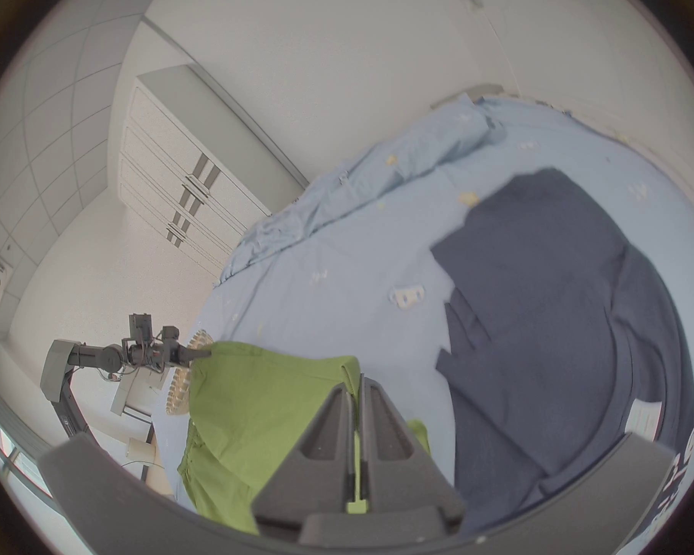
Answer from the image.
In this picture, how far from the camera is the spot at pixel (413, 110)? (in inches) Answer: Close to 40.3 inches.
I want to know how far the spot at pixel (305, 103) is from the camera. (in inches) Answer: 43.7 inches from the camera.
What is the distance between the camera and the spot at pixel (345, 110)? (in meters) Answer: Approximately 1.117 meters.
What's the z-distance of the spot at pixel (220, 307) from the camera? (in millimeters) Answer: Looks like 821 millimeters.
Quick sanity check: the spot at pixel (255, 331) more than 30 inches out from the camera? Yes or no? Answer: No
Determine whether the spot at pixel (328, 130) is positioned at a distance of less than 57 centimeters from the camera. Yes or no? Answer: No
